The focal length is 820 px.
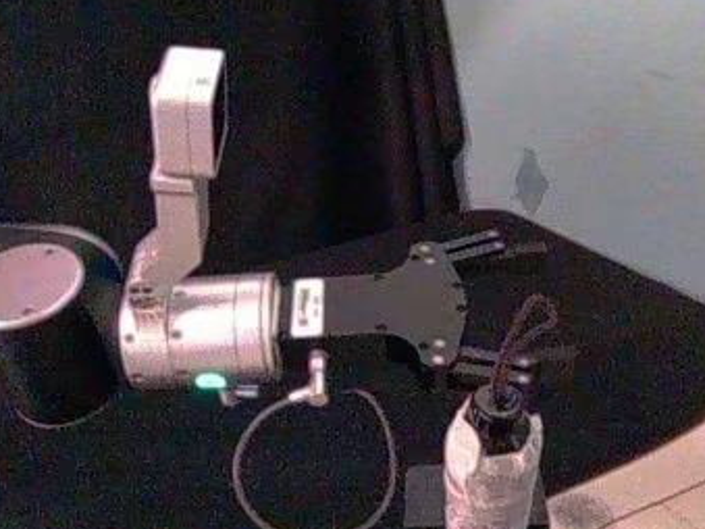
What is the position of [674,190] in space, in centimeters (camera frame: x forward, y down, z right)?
(65.8, -6.1, 26.9)

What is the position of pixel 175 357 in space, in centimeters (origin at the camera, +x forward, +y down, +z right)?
(42.5, 4.6, -8.8)

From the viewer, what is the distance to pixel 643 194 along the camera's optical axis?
700 millimetres

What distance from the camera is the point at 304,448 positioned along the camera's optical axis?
0.553 meters

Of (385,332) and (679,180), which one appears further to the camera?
(679,180)

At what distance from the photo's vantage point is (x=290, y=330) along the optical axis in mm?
428

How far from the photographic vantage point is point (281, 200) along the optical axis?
39.86 inches

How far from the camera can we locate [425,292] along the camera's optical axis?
17.03 inches

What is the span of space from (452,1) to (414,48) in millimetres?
71

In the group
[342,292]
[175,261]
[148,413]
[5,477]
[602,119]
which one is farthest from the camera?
[602,119]

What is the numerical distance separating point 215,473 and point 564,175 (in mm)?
461

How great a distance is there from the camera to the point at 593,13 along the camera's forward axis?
0.692 metres

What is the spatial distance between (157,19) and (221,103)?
62.3cm

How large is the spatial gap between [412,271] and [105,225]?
1.988 feet

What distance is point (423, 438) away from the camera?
55.2 centimetres

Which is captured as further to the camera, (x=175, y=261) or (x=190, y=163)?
(x=175, y=261)

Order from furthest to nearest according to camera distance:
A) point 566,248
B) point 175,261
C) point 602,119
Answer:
point 566,248 → point 602,119 → point 175,261

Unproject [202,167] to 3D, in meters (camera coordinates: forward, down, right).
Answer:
(0.342, -0.040, -0.060)

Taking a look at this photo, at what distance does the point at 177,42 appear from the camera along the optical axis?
927 mm

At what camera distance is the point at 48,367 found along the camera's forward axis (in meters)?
0.421

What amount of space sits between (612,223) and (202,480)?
44.1cm

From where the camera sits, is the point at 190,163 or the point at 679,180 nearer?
the point at 190,163

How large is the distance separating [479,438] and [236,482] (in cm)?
38.7
